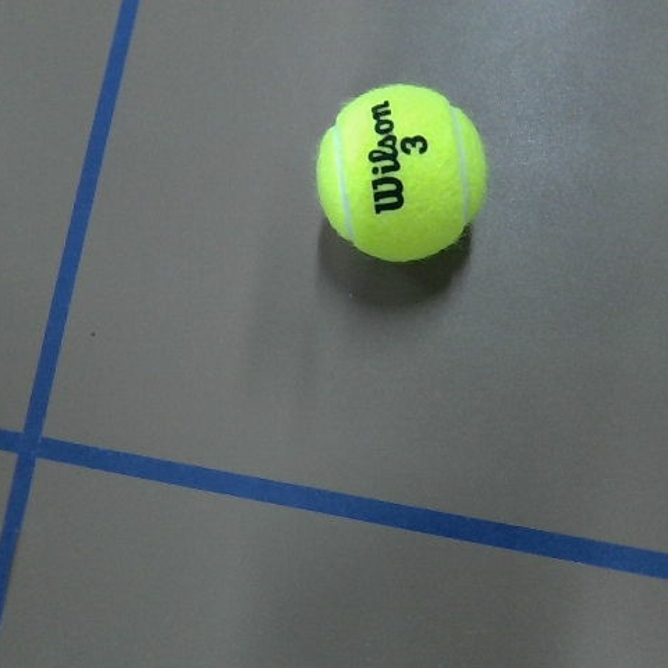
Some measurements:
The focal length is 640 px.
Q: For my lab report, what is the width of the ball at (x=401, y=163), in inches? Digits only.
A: 2.5
